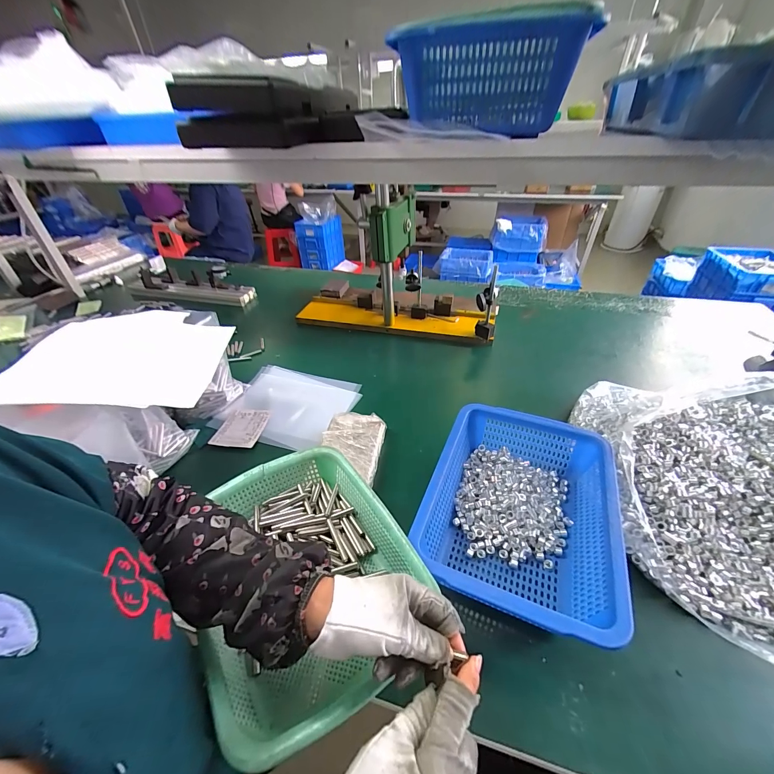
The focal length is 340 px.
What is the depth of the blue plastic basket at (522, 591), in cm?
48.0
